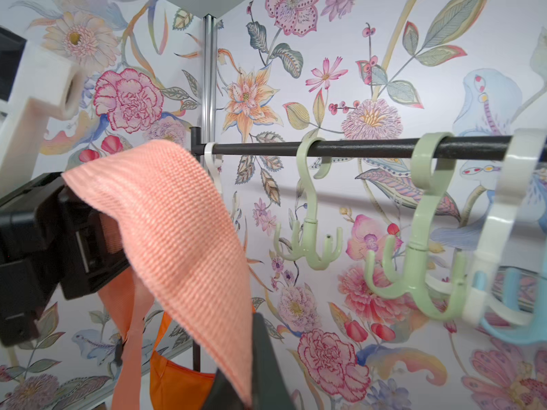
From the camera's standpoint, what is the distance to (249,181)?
635 mm

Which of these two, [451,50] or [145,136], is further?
[145,136]

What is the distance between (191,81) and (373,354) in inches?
30.13

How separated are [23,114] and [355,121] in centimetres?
46.2

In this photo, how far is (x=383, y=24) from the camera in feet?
1.34

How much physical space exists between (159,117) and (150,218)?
65.0 centimetres

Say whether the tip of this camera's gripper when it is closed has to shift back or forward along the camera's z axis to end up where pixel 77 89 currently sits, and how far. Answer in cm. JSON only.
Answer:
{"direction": "forward", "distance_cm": 1.9}

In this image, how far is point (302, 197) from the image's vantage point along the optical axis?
0.54 metres

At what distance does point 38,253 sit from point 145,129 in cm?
57.0

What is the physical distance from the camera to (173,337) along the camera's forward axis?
2.385 feet

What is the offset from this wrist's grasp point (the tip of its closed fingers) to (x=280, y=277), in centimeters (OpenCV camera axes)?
(2.6, 12.3, 49.8)

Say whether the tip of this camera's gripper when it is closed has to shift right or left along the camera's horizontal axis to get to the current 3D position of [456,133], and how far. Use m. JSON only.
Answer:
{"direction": "right", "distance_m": 0.275}

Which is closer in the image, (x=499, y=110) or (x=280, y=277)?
(x=499, y=110)

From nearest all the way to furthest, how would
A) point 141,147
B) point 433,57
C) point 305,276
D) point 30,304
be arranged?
point 141,147, point 30,304, point 433,57, point 305,276

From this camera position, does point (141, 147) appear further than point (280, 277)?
No

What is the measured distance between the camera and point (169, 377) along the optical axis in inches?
16.91

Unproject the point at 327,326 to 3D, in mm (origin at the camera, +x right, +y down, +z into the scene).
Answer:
(112, 244, 522)

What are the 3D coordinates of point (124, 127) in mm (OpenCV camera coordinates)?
(-378, -183, 534)

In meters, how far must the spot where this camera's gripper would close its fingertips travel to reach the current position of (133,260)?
0.06

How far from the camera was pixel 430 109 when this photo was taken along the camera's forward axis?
38.2 centimetres

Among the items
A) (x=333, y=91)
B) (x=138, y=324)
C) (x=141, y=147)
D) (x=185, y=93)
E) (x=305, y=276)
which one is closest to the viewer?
(x=141, y=147)

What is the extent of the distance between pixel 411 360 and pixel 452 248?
0.642 ft

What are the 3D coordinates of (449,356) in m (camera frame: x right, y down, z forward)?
(0.267, 0.217, 0.398)

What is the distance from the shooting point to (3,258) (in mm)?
85

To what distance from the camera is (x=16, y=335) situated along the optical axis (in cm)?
9.5

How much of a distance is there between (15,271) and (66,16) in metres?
0.61

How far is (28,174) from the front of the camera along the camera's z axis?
0.373 feet
